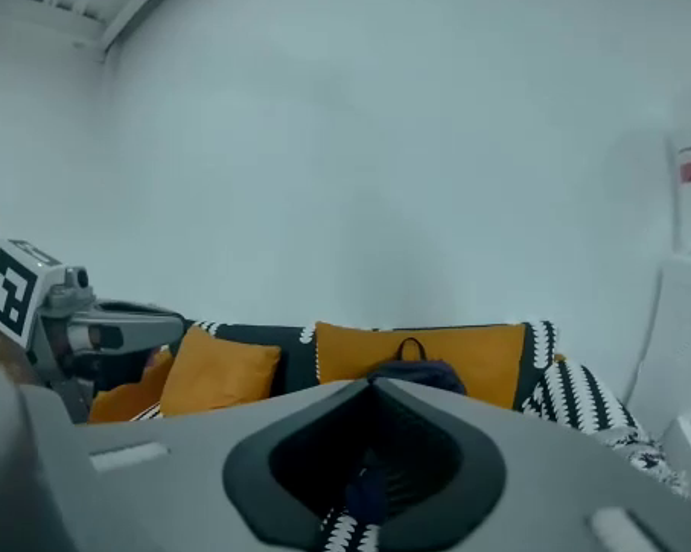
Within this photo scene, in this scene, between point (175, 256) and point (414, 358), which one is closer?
point (414, 358)

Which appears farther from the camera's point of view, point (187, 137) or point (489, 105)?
point (187, 137)

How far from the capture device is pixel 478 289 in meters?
0.626

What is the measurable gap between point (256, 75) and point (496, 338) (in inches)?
48.64

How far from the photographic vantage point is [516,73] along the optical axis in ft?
1.400

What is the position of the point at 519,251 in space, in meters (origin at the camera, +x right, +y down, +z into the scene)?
(0.507, -0.070, 0.557)

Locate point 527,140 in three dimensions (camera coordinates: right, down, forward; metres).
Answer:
(0.507, -0.390, 0.473)

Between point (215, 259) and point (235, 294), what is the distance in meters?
0.168

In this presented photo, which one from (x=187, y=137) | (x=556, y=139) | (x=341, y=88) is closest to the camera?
(x=556, y=139)

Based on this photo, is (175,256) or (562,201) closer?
(562,201)

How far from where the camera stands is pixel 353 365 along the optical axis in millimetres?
607

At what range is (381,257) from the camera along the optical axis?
70.0cm

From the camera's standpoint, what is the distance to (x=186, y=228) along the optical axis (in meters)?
0.933

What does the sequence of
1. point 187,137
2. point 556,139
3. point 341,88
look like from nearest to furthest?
1. point 556,139
2. point 341,88
3. point 187,137

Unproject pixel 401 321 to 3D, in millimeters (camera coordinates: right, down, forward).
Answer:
(177, 149, 720)

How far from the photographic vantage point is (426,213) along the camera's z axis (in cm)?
63.0

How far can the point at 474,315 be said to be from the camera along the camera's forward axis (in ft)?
2.113

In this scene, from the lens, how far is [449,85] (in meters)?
0.517

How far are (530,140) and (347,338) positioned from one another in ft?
2.570

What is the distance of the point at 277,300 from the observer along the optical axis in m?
0.845

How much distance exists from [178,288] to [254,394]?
71.6 centimetres

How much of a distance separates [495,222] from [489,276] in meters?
0.161

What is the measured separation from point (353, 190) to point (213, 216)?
1.935 ft
